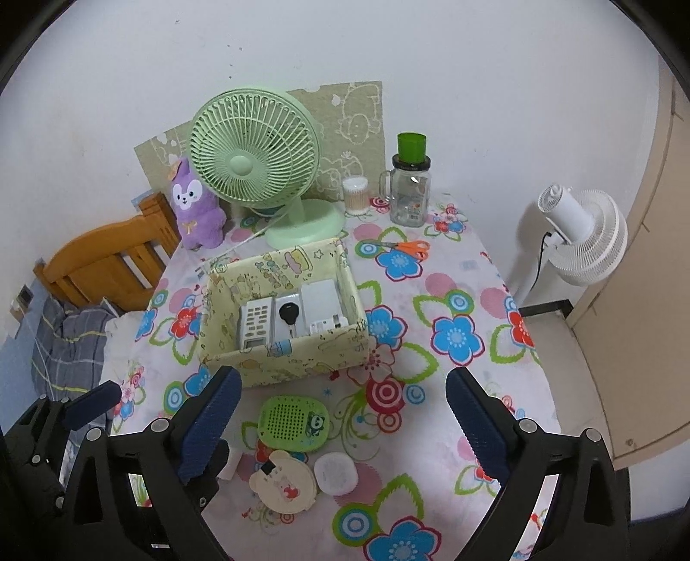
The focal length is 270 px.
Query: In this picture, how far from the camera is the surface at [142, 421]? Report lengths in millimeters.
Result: The z-distance from the camera to the surface at [142, 421] is 304 millimeters.
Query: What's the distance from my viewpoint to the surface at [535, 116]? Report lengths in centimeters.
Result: The distance from the camera to the surface at [535, 116] is 41.9 centimeters.
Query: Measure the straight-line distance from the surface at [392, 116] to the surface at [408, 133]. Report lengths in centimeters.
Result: Between the surface at [392, 116] and the surface at [408, 133], the distance is 10.9 centimeters.
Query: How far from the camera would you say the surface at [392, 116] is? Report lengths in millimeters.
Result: The camera sees the surface at [392, 116] at a depth of 465 millimeters.
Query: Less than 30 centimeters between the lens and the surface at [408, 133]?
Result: nope
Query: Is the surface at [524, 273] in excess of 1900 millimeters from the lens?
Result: nope
